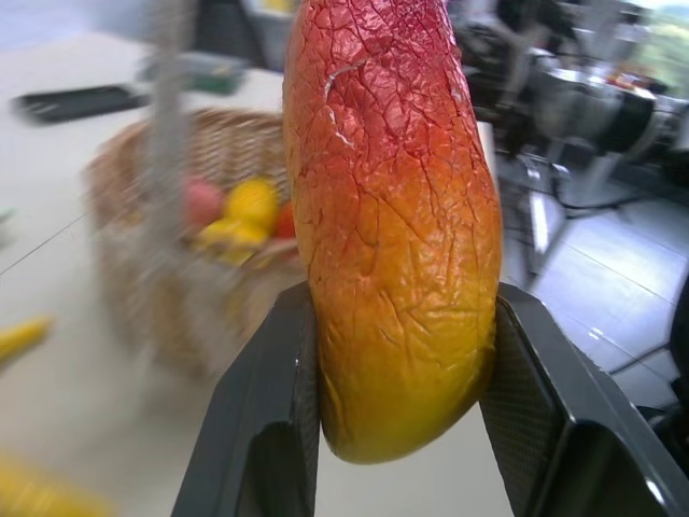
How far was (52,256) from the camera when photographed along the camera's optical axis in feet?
1.080

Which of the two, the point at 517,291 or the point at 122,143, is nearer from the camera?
the point at 517,291

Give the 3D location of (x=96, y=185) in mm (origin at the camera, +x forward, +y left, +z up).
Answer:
(226, 133, 40)

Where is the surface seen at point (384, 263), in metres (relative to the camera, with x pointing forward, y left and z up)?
(0.068, -0.006, -0.001)

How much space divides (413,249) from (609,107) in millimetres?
399

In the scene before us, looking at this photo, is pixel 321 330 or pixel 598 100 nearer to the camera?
pixel 321 330

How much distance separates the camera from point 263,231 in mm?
322

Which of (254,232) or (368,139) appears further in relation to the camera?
(254,232)

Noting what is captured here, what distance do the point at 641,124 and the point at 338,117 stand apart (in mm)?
406

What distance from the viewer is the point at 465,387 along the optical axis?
2.74 inches

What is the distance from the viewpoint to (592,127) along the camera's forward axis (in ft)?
1.244

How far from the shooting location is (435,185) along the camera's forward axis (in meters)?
0.072

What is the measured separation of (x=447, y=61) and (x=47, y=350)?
0.961 feet

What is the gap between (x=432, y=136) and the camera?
0.076 meters

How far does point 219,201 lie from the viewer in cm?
32.8

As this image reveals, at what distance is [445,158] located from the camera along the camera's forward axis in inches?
2.92

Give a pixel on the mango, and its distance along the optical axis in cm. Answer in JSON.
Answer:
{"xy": [392, 227], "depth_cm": 6.9}

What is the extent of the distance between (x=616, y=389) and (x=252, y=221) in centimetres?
28.5
